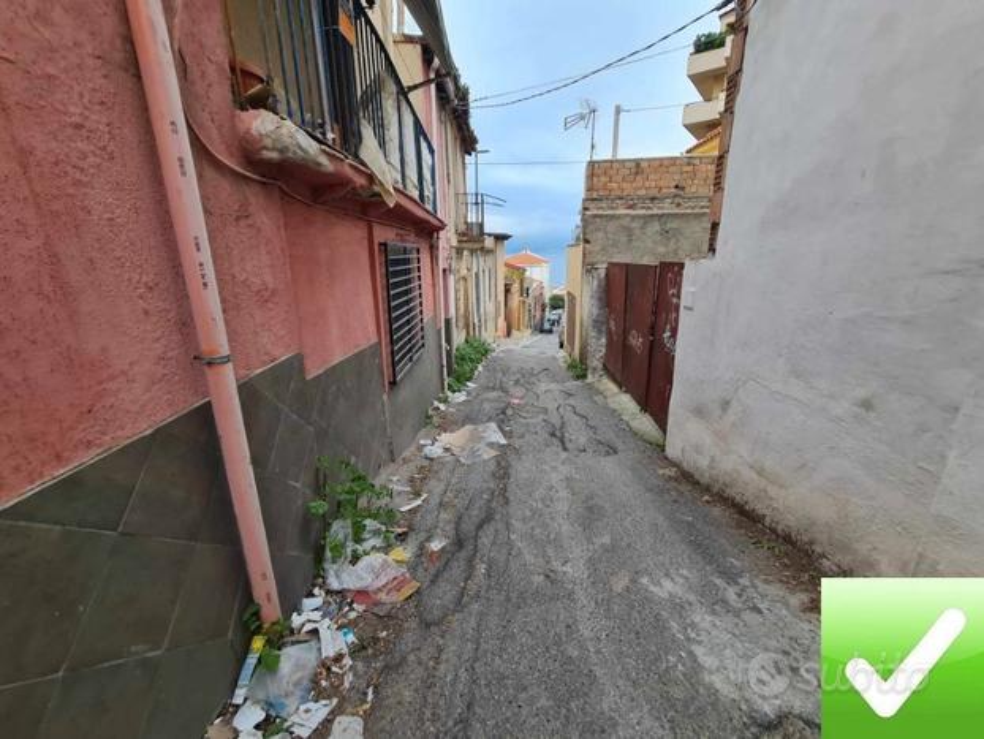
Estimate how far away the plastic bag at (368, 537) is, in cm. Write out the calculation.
Opposite edges: (369, 519), (369, 553)
Actual size ≈ 25.7 cm
Apparent size = 553 - 519 = 34 px
Focal length ≈ 390 px
Depth = focal length * actual size / apparent size = 390 * 25.7 / 34 = 294.8 cm
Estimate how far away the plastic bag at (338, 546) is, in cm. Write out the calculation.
Opposite edges: (340, 518), (336, 567)
Actual size ≈ 33.6 cm
Apparent size = sqrt((340 - 336)^2 + (567 - 518)^2) = 49 px
Depth = focal length * actual size / apparent size = 390 * 33.6 / 49 = 267.4 cm
